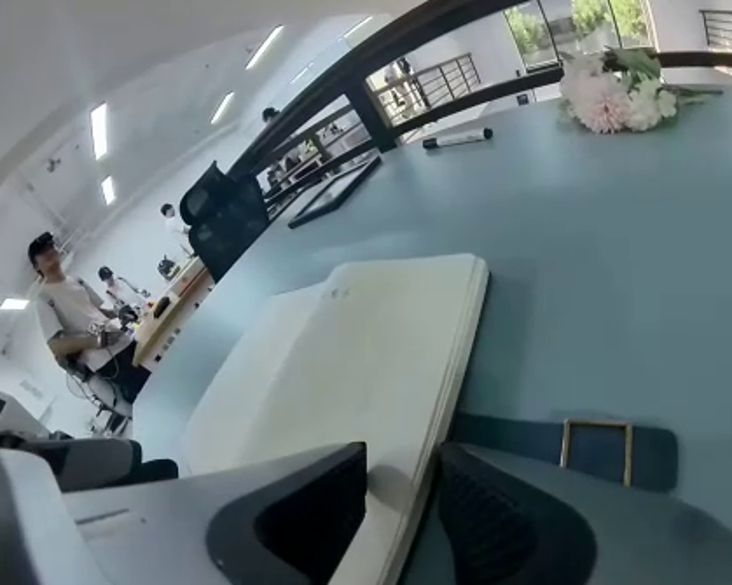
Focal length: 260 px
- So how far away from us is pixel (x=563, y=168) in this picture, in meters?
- 0.183 m.
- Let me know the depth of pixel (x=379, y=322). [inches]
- 5.7 in.
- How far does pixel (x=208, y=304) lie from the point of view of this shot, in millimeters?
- 587 mm.
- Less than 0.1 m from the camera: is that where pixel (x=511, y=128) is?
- Nope.
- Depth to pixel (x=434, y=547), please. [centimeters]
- 7.0 cm.
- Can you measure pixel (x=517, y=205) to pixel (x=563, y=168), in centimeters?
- 6.6 cm.
